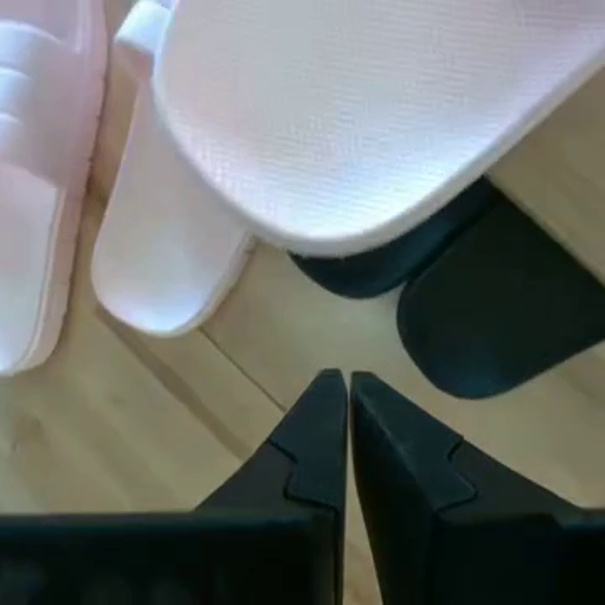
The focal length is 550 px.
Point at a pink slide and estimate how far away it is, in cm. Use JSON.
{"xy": [0, 106], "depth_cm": 27.2}
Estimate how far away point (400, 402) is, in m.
0.090
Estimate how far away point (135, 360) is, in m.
0.341
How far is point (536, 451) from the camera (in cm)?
28.7
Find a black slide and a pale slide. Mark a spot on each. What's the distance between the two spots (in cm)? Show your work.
Black slide: pixel (505, 308), depth ≈ 25.5 cm
Pale slide: pixel (172, 241), depth ≈ 30.4 cm
Gap across the image ≈ 17.1 cm
Depth gap = 30.4 − 25.5 = 4.9 cm
Distance = √(gap across the image² + depth gap²) = √(17.1² + 4.9²) = 17.8 cm
